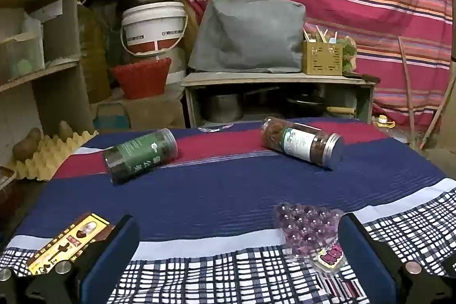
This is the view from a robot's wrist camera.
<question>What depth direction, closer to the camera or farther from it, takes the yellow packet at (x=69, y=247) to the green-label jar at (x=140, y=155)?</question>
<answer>farther</answer>
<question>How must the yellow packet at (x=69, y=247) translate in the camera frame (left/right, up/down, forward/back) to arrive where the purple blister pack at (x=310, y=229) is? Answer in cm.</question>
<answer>right 27.1 centimetres, up 2.3 centimetres and forward 4.0 centimetres</answer>
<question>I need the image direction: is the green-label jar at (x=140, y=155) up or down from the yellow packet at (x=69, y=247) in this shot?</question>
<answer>up</answer>
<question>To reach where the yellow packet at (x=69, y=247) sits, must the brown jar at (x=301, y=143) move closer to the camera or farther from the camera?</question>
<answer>closer</answer>
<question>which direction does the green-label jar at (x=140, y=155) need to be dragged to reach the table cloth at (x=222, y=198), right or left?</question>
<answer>right</answer>
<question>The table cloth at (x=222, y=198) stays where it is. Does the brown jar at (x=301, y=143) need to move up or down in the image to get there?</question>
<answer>down</answer>
